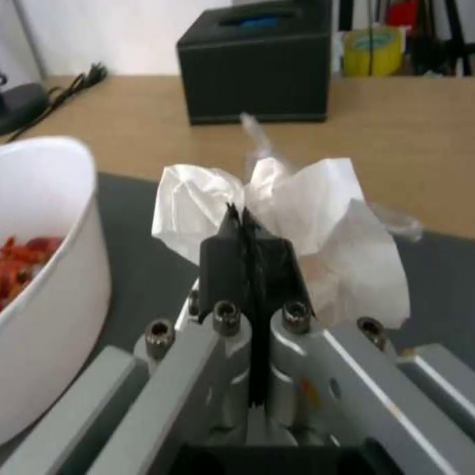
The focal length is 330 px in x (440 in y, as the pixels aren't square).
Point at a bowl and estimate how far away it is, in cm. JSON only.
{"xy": [26, 189], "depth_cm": 36.2}
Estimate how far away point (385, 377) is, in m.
0.07
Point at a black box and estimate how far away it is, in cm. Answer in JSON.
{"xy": [256, 58], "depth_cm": 42.7}
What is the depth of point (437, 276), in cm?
26.0
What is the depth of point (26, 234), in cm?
37.6
